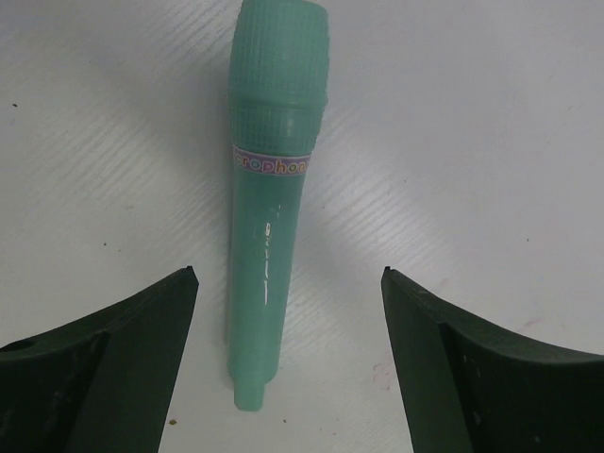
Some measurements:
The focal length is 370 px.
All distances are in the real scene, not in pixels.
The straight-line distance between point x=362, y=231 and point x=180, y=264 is 0.112 meters.
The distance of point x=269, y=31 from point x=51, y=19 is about 0.099 meters.
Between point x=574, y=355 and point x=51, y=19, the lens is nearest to point x=574, y=355.
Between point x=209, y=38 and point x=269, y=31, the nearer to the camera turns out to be point x=269, y=31.
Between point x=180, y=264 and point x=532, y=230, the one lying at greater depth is point x=532, y=230.
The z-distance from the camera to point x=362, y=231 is 0.232 meters.
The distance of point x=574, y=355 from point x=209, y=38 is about 0.184 meters.
